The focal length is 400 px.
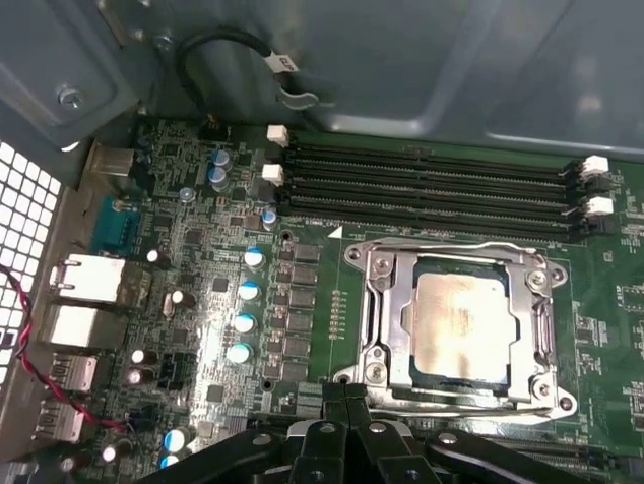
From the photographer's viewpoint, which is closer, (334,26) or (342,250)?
(334,26)

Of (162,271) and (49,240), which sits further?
(162,271)

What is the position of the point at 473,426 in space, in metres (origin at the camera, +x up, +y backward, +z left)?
(-0.075, -0.163, -0.062)

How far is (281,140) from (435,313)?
0.335ft

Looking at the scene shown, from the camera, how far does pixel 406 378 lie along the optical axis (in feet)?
0.537

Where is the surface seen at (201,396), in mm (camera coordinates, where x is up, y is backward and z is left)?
(-65, -167, 50)

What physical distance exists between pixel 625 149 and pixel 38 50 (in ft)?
0.802

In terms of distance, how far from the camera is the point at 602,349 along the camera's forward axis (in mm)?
176

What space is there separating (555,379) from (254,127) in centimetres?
17.9

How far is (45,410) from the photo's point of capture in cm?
15.0

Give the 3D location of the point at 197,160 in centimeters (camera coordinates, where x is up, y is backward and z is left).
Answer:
(4.0, -19.8, 6.1)

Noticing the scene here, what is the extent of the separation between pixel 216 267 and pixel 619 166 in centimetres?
20.5

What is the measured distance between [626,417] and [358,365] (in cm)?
11.5

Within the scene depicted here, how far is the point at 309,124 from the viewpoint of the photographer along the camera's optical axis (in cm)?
20.1

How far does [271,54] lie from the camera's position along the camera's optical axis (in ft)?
0.526

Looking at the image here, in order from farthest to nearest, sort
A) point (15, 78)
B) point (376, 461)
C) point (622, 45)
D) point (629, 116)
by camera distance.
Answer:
point (629, 116)
point (622, 45)
point (15, 78)
point (376, 461)

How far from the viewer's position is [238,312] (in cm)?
17.7

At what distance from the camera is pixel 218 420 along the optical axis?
165 millimetres

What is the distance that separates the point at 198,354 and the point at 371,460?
0.333ft

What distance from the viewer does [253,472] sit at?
0.318ft

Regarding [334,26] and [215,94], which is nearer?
[334,26]

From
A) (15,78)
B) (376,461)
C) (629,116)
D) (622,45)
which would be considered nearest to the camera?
(376,461)

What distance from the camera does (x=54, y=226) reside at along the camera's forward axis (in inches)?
5.94
